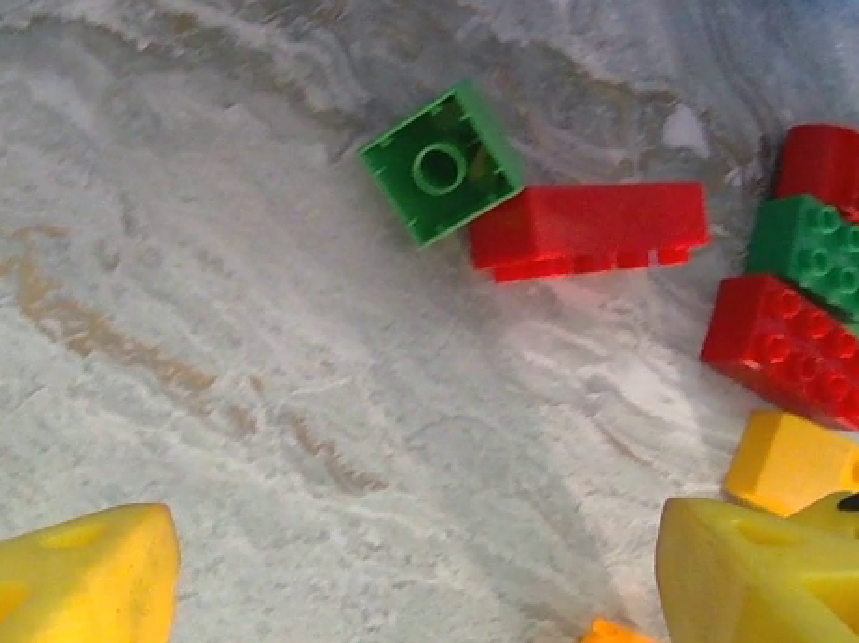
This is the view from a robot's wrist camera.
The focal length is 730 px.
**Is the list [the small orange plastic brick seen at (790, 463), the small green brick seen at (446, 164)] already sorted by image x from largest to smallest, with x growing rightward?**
yes

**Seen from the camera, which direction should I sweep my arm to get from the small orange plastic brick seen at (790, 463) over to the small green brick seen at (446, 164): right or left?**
left

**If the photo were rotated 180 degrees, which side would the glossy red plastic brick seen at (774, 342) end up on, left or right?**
left

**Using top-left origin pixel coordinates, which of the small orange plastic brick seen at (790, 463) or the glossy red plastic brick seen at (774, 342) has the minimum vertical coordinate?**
the glossy red plastic brick

